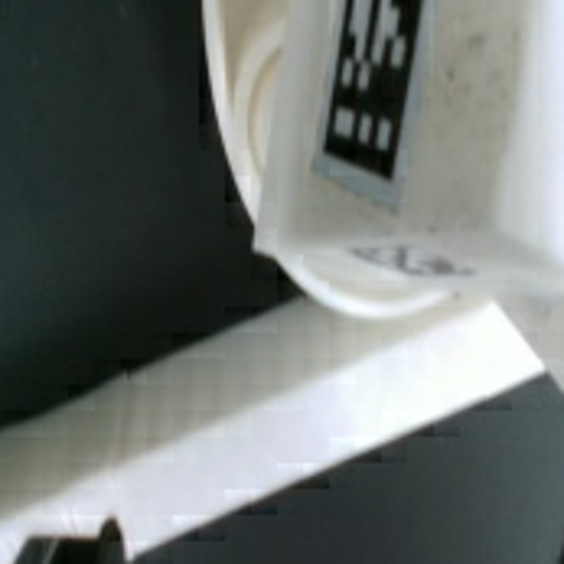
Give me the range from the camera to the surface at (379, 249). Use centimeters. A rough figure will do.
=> 9 cm
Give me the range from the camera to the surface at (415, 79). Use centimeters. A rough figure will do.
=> 7 cm
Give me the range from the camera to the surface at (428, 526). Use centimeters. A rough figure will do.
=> 22 cm
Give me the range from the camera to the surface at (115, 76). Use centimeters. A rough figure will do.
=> 16 cm
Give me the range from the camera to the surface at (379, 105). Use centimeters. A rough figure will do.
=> 8 cm
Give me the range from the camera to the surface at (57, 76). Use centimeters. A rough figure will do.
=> 16 cm
